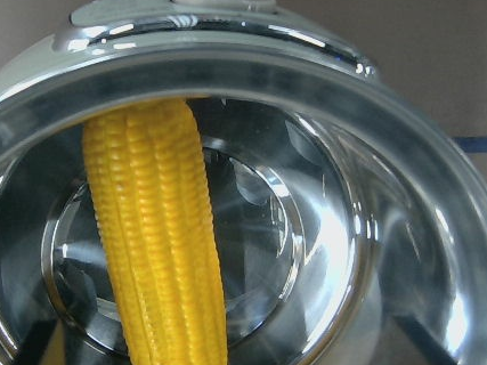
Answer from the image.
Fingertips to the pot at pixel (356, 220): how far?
roughly 121 mm
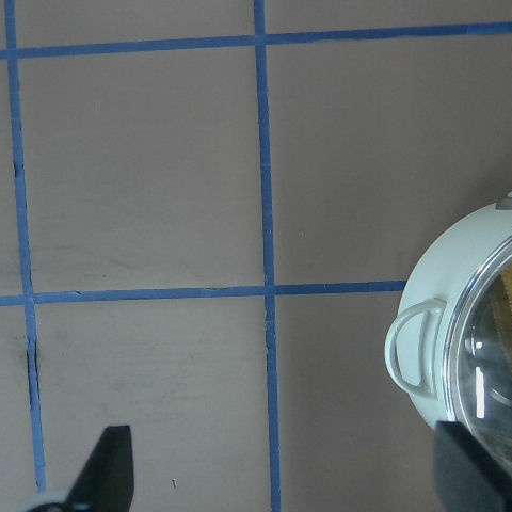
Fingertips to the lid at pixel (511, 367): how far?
roughly 361 mm
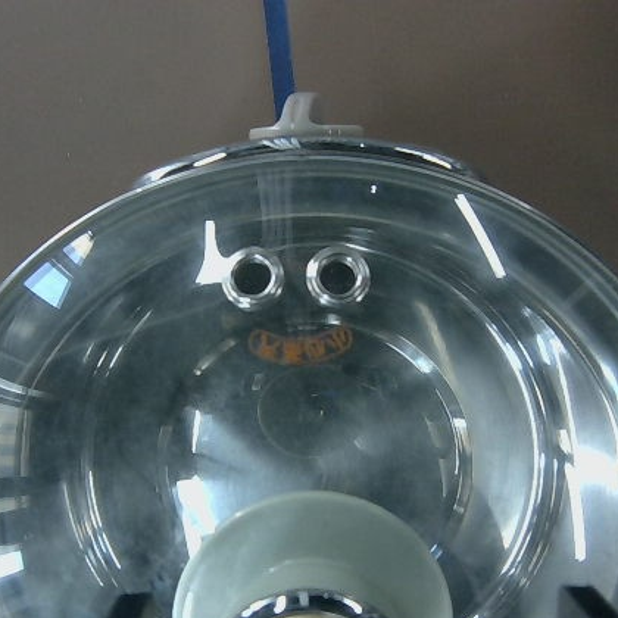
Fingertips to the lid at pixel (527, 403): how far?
roughly 103 mm
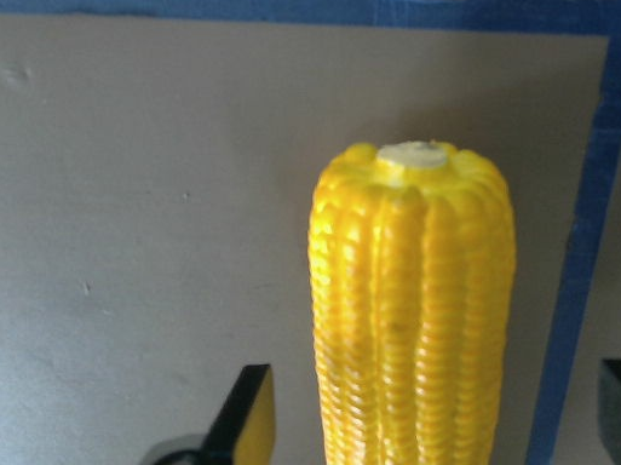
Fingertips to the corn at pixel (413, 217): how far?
roughly 67 mm
